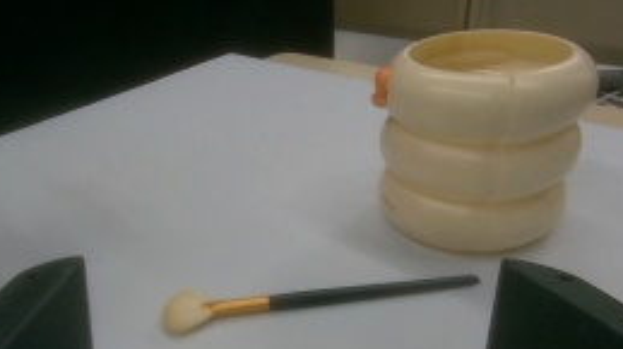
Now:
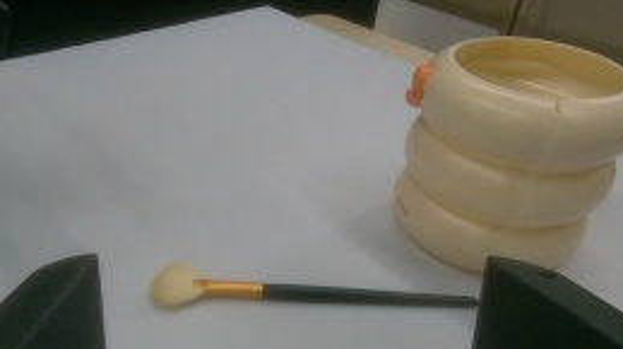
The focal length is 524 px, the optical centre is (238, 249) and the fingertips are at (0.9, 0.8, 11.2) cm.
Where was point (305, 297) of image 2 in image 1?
[310, 302]
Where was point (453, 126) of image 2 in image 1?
[420, 117]
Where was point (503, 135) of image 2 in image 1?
[468, 116]
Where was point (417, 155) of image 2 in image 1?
[393, 152]
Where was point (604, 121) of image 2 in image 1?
[557, 86]
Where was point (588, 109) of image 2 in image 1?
[540, 78]
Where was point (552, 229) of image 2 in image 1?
[533, 198]
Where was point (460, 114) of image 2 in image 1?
[425, 104]
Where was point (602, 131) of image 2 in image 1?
[557, 95]
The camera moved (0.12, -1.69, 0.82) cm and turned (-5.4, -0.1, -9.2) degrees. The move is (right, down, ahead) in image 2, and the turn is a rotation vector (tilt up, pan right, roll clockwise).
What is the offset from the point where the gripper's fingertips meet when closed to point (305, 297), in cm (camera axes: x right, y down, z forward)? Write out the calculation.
In image 1: (310, 302)
Lens distortion: small
With the camera's turn undone = (310, 302) rotated by (5.4, 0.1, 9.2) degrees = (305, 263)
Disparity in y = 263 - 297 = -34 px
Pixels from centre = 263 - 249 = 14 px
Depth = (focal length * move down - pixels from centre * move ahead) / disparity = (524 * (-1.69) - 14 * 0.82) / (-34) = (-885.56 - 11.48) / (-34) = -897.04 / (-34) = 26.4 cm
Right of the camera = (x - centre x) * depth / focal length = (305 - 238) * 26.4 / 524 = 3.4 cm
Down from the camera = (y - centre y) * depth / focal length = (297 - 249) * 26.4 / 524 = 2.4 cm
From the fingertips = (right, down, depth) - fingertips = (3.4, 2.4, 26.4) - (0.9, 0.8, 11.2) = (2.5, 1.6, 15.2) cm
Between the fingers? no
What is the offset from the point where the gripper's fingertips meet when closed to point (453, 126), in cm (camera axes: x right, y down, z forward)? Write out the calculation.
In image 1: (420, 117)
Lens distortion: small
With the camera's turn undone = (420, 117) rotated by (5.4, 0.1, 9.2) degrees = (449, 95)
Disparity in y = 95 - 126 = -31 px
Pixels from centre = 95 - 249 = -154 px
Depth = (focal length * move down - pixels from centre * move ahead) / disparity = (524 * (-1.69) - (-154) * 0.82) / (-31) = (-885.56 - (-126.28)) / (-31) = -759.28 / (-31) = 24.5 cm
Right of the camera = (x - centre x) * depth / focal length = (453 - 238) * 24.5 / 524 = 10.1 cm
Down from the camera = (y - centre y) * depth / focal length = (126 - 249) * 24.5 / 524 = -5.8 cm
From the fingertips = (right, down, depth) - fingertips = (10.1, -5.8, 24.5) - (0.9, 0.8, 11.2) = (9.2, -6.6, 13.3) cm
Between the fingers? no
